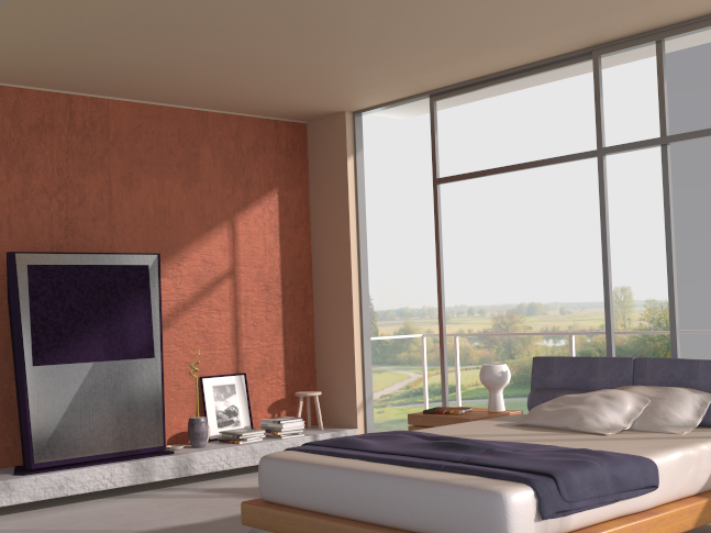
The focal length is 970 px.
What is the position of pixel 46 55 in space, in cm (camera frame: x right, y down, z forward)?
(-210, -144, 677)

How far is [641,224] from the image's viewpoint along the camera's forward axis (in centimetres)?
2594

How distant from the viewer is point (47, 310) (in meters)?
7.19

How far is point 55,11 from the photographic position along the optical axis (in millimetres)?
5824

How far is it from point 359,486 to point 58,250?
401 cm

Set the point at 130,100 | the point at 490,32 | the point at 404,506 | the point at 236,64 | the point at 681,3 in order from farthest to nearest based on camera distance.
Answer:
the point at 130,100
the point at 236,64
the point at 490,32
the point at 681,3
the point at 404,506

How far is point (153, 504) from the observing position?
7043mm

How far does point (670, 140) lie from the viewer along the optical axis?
6462 millimetres

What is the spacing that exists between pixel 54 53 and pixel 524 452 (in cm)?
420

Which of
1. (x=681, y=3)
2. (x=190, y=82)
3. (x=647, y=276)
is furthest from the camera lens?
(x=647, y=276)

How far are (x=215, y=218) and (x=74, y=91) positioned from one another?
63.0 inches

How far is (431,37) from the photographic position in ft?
21.7

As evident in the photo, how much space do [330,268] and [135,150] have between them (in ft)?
6.81

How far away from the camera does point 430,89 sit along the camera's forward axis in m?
8.15

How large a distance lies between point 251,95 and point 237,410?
8.95 feet

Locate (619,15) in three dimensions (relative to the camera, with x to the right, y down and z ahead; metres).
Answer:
(1.70, -1.61, 6.22)

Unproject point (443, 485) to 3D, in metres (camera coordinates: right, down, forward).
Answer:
(0.39, 0.96, 4.27)

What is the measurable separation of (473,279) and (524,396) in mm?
3385

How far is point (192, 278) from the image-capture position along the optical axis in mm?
8455

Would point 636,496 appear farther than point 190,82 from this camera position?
No

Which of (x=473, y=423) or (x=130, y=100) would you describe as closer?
(x=473, y=423)

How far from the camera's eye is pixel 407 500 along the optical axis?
4.41 m
